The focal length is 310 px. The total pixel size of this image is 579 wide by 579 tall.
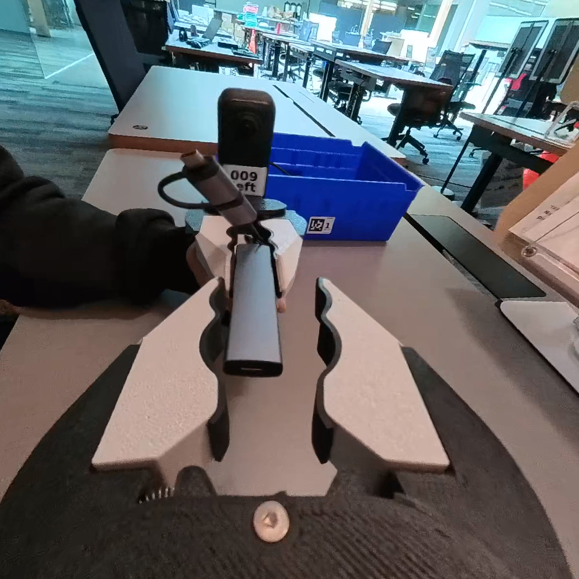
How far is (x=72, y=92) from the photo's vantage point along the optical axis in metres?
3.859

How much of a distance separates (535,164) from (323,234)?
1.777m

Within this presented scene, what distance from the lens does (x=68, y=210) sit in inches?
12.23

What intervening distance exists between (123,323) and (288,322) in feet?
0.580

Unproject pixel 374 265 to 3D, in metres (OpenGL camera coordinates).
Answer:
(0.127, 0.033, -0.476)

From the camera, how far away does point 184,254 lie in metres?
0.323

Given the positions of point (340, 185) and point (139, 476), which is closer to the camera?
point (139, 476)

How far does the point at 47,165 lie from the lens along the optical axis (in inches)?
87.78

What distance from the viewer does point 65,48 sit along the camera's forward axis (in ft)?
14.741

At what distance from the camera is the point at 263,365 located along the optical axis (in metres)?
0.111

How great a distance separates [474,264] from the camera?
1.741ft

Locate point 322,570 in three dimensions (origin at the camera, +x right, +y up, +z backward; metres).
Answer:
(0.005, -0.041, -0.042)

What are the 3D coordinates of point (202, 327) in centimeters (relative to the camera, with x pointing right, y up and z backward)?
(-2.8, -1.3, -9.6)

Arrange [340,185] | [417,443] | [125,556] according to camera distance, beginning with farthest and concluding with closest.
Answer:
1. [340,185]
2. [417,443]
3. [125,556]

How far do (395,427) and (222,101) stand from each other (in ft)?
0.822

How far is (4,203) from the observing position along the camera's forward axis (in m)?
0.289

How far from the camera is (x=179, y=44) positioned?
2557 millimetres

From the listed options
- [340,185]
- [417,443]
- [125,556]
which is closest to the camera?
[125,556]

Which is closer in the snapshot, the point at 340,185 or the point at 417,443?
the point at 417,443

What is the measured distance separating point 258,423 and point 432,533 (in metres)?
0.223

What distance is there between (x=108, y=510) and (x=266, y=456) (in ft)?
0.670

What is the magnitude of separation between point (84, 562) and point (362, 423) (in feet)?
0.181
